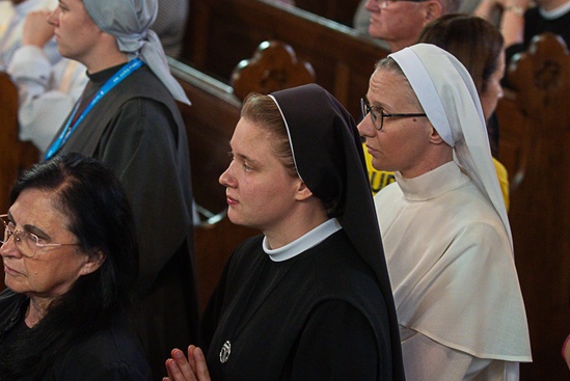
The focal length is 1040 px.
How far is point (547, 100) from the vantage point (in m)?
4.40

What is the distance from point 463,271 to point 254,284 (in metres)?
0.55

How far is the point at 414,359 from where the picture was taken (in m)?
2.67

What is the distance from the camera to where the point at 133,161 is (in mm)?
3297

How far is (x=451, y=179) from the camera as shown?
110 inches

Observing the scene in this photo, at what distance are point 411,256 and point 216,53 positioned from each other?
4102 millimetres

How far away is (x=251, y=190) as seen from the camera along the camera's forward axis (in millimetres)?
2373

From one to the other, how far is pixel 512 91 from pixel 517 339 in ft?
7.57

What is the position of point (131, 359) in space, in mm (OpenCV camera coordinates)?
(-341, 376, 2302)

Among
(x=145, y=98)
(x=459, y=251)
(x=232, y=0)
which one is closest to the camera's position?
(x=459, y=251)

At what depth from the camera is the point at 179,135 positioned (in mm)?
3459

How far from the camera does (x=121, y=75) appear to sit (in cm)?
348

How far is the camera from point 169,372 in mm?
2475

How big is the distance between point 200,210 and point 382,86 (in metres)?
2.57

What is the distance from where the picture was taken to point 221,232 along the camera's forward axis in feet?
14.7

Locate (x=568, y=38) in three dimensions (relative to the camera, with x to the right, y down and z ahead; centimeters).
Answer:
(137, -73, 504)

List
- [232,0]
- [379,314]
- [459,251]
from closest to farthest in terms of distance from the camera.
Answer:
1. [379,314]
2. [459,251]
3. [232,0]

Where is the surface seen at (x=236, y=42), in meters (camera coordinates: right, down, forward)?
(-0.30, -0.93, 6.49)

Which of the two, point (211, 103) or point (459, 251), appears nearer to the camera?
point (459, 251)

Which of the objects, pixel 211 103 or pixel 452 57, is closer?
pixel 452 57

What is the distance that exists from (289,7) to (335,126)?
3734 millimetres

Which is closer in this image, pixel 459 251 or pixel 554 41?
pixel 459 251

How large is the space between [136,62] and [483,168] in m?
1.35
